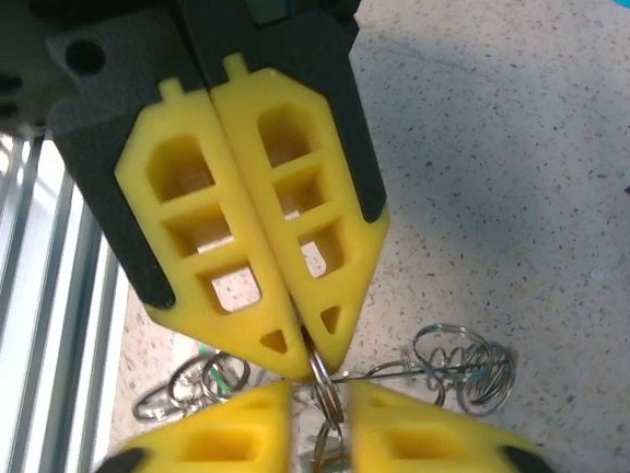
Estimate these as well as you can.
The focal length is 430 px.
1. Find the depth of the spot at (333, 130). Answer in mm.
83 millimeters
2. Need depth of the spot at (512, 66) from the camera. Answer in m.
0.295 meters
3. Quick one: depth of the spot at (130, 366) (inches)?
9.8 inches
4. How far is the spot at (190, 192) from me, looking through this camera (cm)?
8.8 centimeters
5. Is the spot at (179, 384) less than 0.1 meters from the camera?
nope
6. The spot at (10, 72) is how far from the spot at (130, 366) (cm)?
20.9 centimeters
